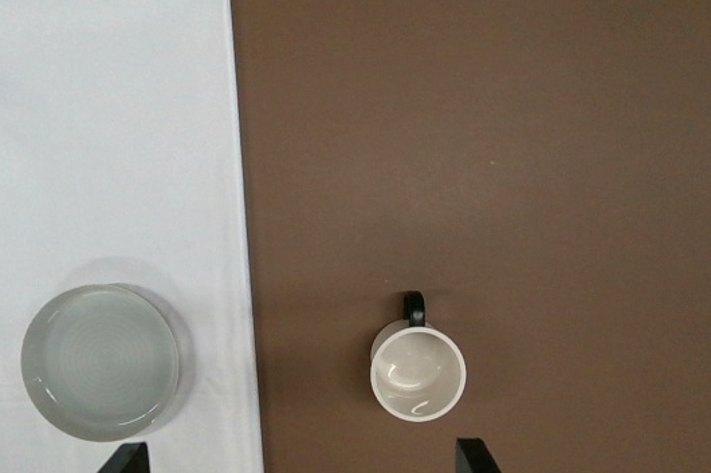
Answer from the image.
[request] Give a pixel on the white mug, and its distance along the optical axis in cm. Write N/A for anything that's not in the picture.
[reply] <415, 371>, 59.0 cm
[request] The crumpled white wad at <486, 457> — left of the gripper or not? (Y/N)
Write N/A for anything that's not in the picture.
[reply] N/A
